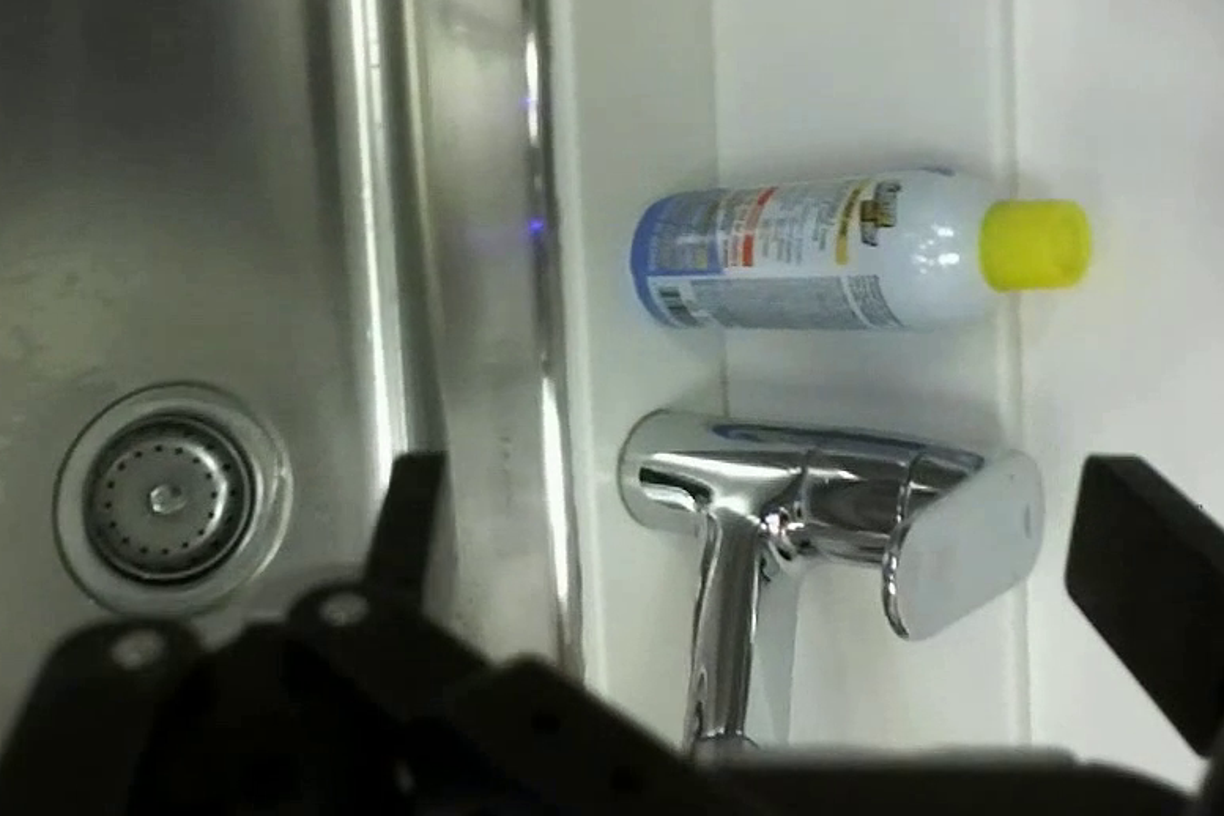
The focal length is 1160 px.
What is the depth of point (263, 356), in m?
0.600
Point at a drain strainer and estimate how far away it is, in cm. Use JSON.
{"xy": [177, 482], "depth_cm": 58.9}
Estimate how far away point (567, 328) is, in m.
0.548
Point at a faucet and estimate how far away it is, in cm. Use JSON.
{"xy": [793, 493], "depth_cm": 48.0}
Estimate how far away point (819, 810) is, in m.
0.090
